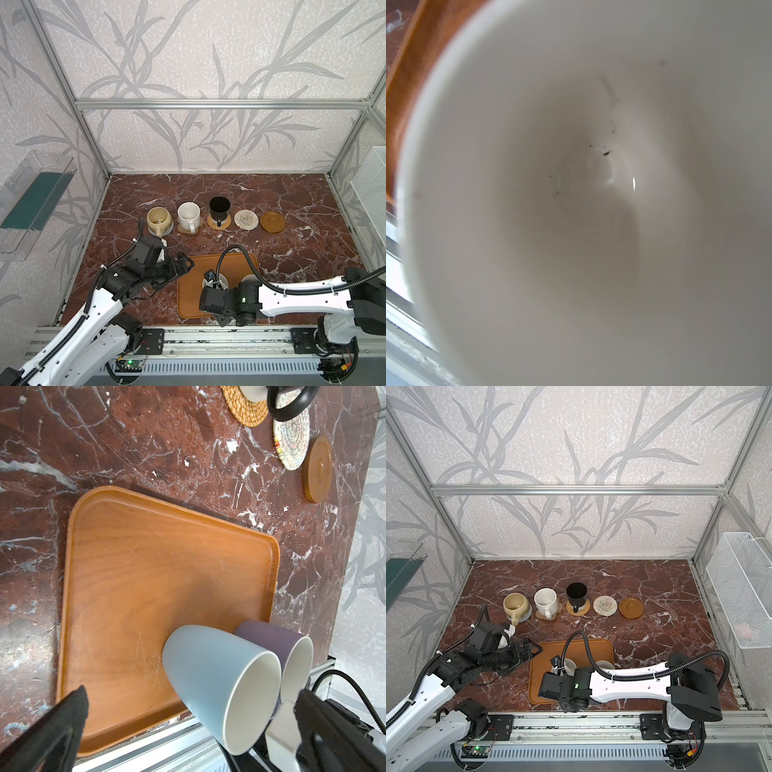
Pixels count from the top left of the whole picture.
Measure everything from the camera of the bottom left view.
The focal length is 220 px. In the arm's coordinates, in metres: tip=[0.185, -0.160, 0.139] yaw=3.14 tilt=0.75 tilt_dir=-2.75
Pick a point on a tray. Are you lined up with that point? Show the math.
Tray: at (150, 553)
Where the gripper would land if it went straight down: (93, 617)
Error right in the picture ≈ 0.059 m
Error up in the picture ≈ 0.048 m
Picture right, in the arm's axes = (cos(yaw), sin(yaw)) = (cos(3.14), sin(3.14)) = (-1.000, 0.002)
Picture up, in the arm's axes = (-sin(yaw), cos(yaw)) = (-0.002, -1.000)
Move = error right * picture right + error up * picture up = 0.059 * (-1.000, 0.002) + 0.048 * (-0.002, -1.000) = (-0.059, -0.048) m
New position = tip + move = (0.185, -0.160) + (-0.059, -0.048) = (0.126, -0.208) m
Distance to move = sqrt((-0.059)^2 + (-0.048)^2) = 0.076 m
Lined up (within 0.02 m)? 0.076 >= 0.02, so no
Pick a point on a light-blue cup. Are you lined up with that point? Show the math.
Light-blue cup: at (203, 673)
Where the gripper would land if it went straight down: (93, 617)
Error right in the picture ≈ 0.073 m
Error up in the picture ≈ -0.050 m
Picture right, in the arm's axes = (cos(yaw), sin(yaw)) = (cos(3.14), sin(3.14)) = (-1.000, 0.002)
Picture up, in the arm's axes = (-sin(yaw), cos(yaw)) = (-0.002, -1.000)
Move = error right * picture right + error up * picture up = 0.073 * (-1.000, 0.002) + (-0.050) * (-0.002, -1.000) = (-0.073, 0.050) m
New position = tip + move = (0.185, -0.160) + (-0.073, 0.050) = (0.112, -0.110) m
Distance to move = sqrt((-0.073)^2 + 0.050^2) = 0.088 m
Lined up (within 0.02 m)? 0.088 >= 0.02, so no
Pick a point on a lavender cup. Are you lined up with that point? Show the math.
Lavender cup: at (267, 635)
Where the gripper would land if it went straight down: (93, 617)
Error right in the picture ≈ 0.202 m
Error up in the picture ≈ -0.059 m
Picture right, in the arm's axes = (cos(yaw), sin(yaw)) = (cos(3.14), sin(3.14)) = (-1.000, 0.002)
Picture up, in the arm's axes = (-sin(yaw), cos(yaw)) = (-0.002, -1.000)
Move = error right * picture right + error up * picture up = 0.202 * (-1.000, 0.002) + (-0.059) * (-0.002, -1.000) = (-0.202, 0.059) m
New position = tip + move = (0.185, -0.160) + (-0.202, 0.059) = (-0.017, -0.101) m
Distance to move = sqrt((-0.202)^2 + 0.059^2) = 0.210 m
Lined up (within 0.02 m)? 0.210 >= 0.02, so no
